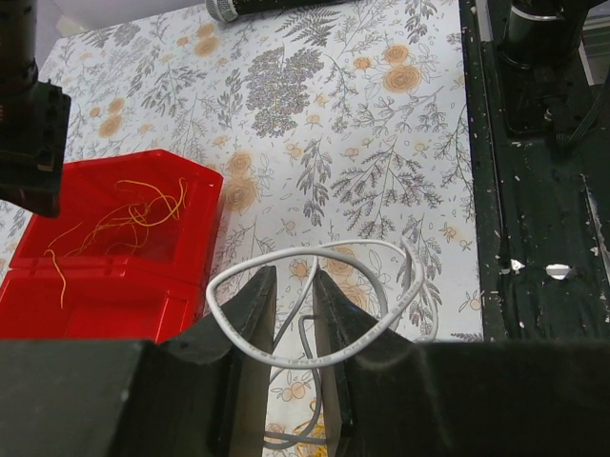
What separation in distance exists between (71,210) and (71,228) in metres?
0.020

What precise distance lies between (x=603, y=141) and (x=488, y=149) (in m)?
0.088

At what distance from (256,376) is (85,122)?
0.605 m

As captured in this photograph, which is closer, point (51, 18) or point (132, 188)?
point (132, 188)

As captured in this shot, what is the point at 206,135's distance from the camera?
18.27 inches

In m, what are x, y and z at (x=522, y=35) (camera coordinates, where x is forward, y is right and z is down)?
(0.338, 0.207, -0.180)

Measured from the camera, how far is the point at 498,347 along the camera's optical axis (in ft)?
0.111

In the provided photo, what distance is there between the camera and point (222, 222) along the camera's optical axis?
1.307 ft

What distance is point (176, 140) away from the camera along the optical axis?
478 millimetres

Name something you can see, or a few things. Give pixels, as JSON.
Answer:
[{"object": "white cable", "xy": [361, 241]}]

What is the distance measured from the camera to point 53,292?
37.9 cm

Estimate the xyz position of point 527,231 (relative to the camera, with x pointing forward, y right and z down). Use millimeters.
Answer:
(305, 190, 0)

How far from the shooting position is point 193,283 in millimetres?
337

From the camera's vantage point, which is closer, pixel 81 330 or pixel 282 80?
pixel 81 330

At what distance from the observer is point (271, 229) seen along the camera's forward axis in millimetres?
376

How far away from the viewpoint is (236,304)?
0.337 feet

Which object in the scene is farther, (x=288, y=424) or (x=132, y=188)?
(x=132, y=188)

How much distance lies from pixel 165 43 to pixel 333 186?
0.411m
